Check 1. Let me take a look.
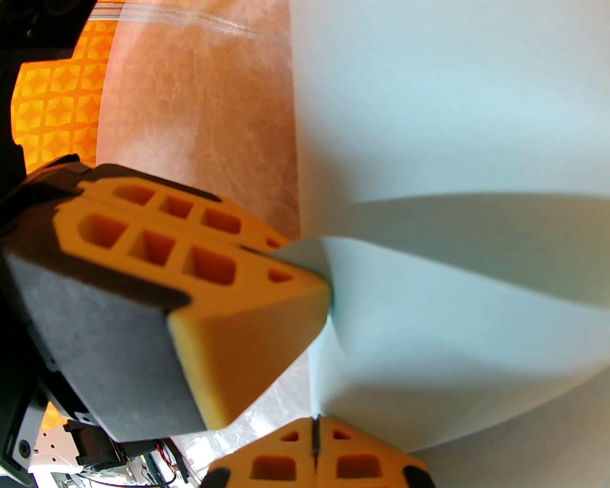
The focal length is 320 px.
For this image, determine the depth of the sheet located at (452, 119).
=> It's roughly 5.0cm from the lens.
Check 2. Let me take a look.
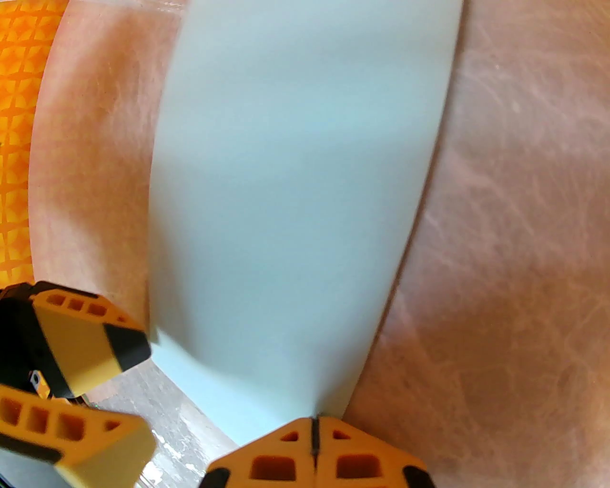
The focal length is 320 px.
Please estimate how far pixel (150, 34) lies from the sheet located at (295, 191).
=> Estimated: 12.4cm.
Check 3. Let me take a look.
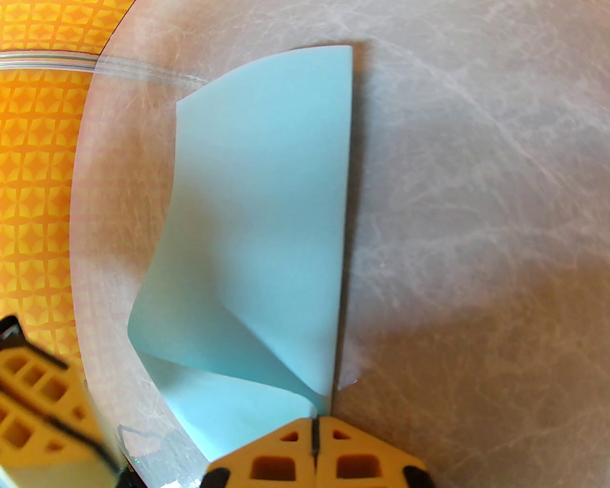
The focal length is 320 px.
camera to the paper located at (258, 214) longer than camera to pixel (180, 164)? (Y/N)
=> N
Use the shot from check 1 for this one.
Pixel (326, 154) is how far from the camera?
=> The depth is 7.5cm.
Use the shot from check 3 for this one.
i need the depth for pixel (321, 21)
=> I'd estimate 8.2cm.
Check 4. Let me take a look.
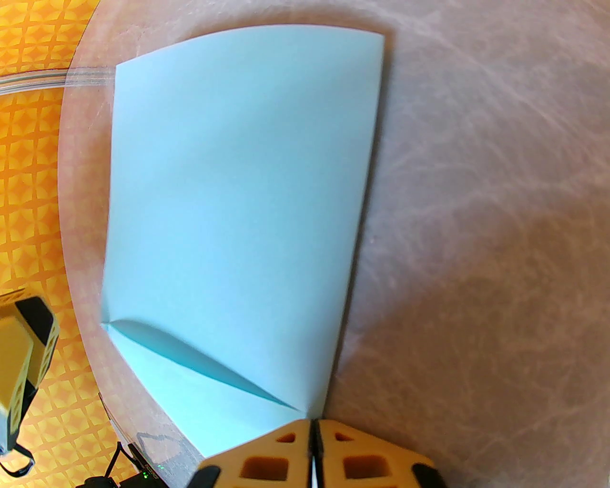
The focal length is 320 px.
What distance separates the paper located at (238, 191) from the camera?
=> Roughly 8.2cm from the viewpoint.
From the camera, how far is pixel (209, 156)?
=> Close to 8.5cm.
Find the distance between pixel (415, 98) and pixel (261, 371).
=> Estimated: 8.3cm.
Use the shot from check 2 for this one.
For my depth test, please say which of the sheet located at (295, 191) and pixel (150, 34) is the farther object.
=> That's pixel (150, 34).
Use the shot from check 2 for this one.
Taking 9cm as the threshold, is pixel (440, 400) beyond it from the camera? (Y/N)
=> N
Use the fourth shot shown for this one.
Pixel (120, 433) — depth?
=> Close to 48.8cm.
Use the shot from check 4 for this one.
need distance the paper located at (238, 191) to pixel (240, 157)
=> They're about 0.9cm apart.
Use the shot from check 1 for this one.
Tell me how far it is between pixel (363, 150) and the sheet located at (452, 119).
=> That's roughly 2.2cm.
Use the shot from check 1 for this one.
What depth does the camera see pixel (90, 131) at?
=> Maybe 47.9cm.
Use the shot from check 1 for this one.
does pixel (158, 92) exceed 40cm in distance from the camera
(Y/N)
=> N
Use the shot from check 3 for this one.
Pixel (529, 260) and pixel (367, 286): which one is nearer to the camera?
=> The nearer one is pixel (529, 260).
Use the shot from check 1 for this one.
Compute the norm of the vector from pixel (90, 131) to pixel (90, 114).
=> Best guess: 3.9cm.
